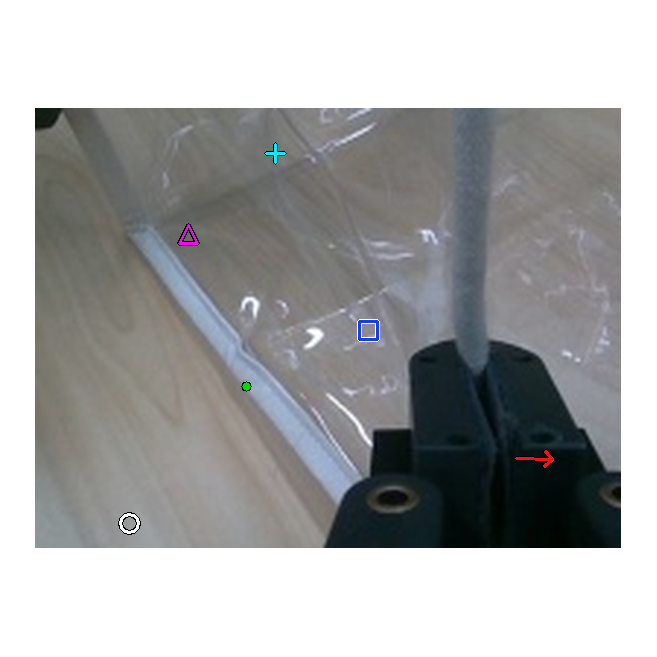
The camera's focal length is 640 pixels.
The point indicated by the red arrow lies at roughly 7.5 centimetres from the camera.
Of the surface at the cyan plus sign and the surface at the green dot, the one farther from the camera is the surface at the cyan plus sign.
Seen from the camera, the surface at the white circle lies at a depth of 20.5 centimetres.
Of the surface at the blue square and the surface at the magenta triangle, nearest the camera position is the surface at the blue square.
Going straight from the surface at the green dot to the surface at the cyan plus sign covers 12.7 centimetres.
